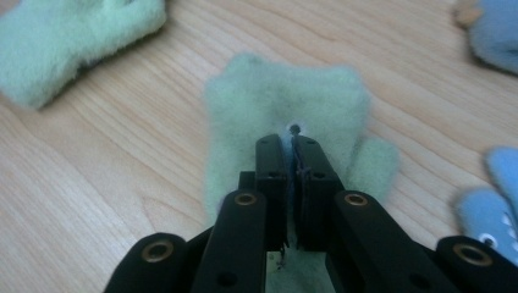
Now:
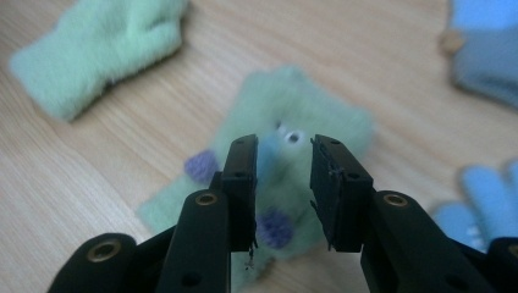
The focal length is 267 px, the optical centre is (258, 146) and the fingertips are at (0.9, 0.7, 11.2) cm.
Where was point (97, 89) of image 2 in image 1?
[68, 71]
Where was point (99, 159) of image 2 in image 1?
[74, 151]
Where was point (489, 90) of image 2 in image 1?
[512, 64]
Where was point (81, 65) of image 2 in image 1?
[49, 43]
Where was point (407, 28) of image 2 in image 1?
[417, 0]
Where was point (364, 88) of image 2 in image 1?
[372, 65]
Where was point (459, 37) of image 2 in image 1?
[476, 7]
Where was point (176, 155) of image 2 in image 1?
[163, 144]
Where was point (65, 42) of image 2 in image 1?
[30, 17]
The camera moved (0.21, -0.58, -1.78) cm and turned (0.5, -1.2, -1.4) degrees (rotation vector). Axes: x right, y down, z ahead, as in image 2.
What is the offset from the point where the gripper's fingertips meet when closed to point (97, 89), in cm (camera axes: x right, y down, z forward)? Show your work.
In image 1: (68, 71)
Lens distortion: small
Without the rotation = (68, 71) rotated by (-0.5, 1.2, 1.4) degrees = (79, 70)
Parallax in y = 70 - 89 = -19 px
Pixels from centre = 70 - 146 = -76 px
Depth = (focal length * move down - pixels from centre * move ahead) / parallax = (267 * (-0.58) - (-76) * (-1.78)) / (-19) = (-154.86 - 135.28) / (-19) = -290.14 / (-19) = 15.3 cm
Right of the camera: about -9.4 cm
Down from the camera: about -3.3 cm
Offset = (right, down, depth) - fingertips = (-9.4, -3.3, 15.3) - (0.9, 0.7, 11.2) = (-10.3, -4.0, 4.1) cm
Between the fingers? no
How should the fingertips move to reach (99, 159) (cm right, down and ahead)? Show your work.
In image 1: (74, 151)
Lens distortion: small
Without the rotation = (74, 151) rotated by (-0.5, 1.2, 1.4) degrees = (82, 149)
Parallax in x = 82 - 99 = -17 px
Pixels from centre = 82 - 258 = -176 px
Depth = (focal length * move right - pixels from centre * move ahead) / parallax = (267 * 0.21 - (-176) * (-1.78)) / (-17) = (56.07 - 313.28) / (-17) = -257.21 / (-17) = 15.1 cm
Right of the camera = (x - centre x) * depth / focal length = (99 - 258) * 15.1 / 267 = -9.0 cm
Down from the camera = (y - centre y) * depth / focal length = (159 - 146) * 15.1 / 267 = 0.7 cm
Offset = (right, down, depth) - fingertips = (-9.0, 0.7, 15.1) - (0.9, 0.7, 11.2) = (-9.9, 0.0, 3.9) cm
Between the fingers? no
